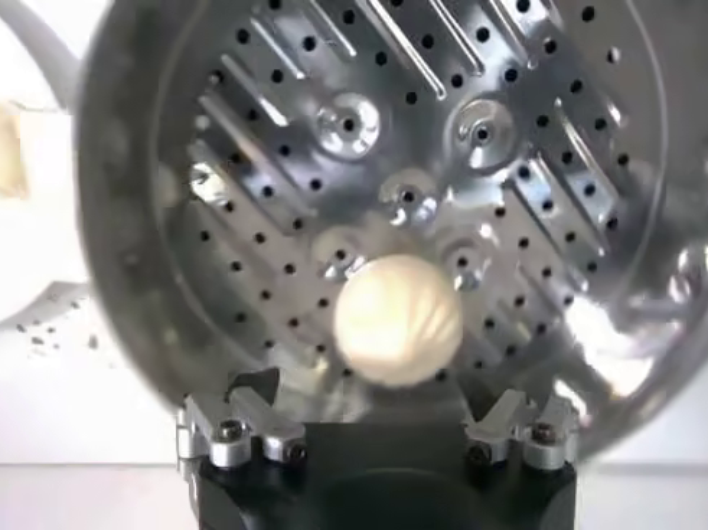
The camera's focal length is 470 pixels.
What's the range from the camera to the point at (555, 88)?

0.246 m.

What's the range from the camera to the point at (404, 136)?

0.254 m.

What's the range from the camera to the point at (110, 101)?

0.190 m.

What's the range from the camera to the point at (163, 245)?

0.265 m.

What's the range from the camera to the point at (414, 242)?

0.274 m.

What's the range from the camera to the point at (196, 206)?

0.267 m.

